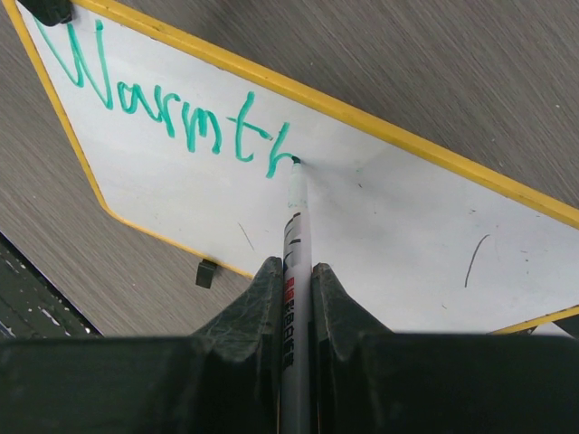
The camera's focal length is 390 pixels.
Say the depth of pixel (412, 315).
26.9 centimeters
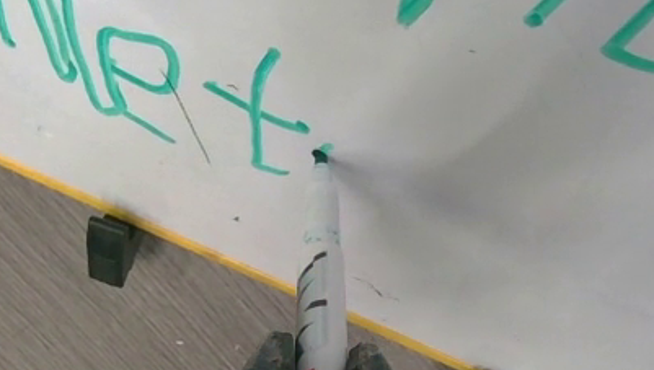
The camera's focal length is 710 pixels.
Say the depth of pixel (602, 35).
12.4 centimeters
